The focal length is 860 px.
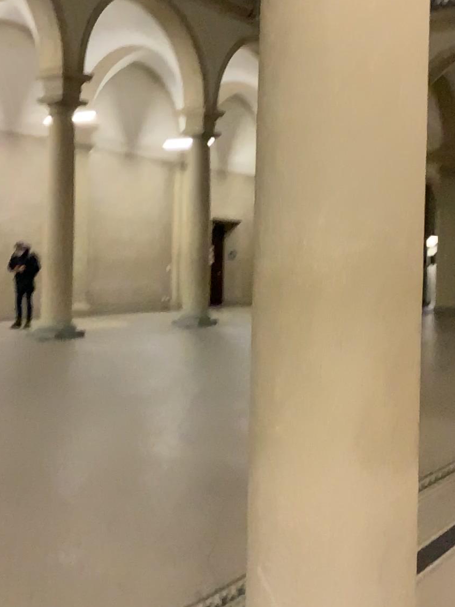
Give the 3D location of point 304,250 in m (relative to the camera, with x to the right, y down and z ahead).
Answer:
(0.22, -0.15, 2.50)

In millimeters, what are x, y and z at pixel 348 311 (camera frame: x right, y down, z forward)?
(350, 21, 2492)

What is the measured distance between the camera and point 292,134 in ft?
8.27

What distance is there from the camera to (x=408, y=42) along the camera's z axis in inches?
98.5

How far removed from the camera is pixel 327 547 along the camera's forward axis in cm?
254

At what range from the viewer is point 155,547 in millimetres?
4232

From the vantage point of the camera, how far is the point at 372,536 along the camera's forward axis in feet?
8.37

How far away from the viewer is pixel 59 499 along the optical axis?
4.87 m

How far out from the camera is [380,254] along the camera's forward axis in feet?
8.23

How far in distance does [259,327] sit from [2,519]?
2527mm

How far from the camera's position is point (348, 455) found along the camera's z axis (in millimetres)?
2515

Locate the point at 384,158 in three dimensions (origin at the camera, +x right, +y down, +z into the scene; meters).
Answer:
(0.46, -0.43, 2.49)

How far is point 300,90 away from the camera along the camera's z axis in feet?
8.20
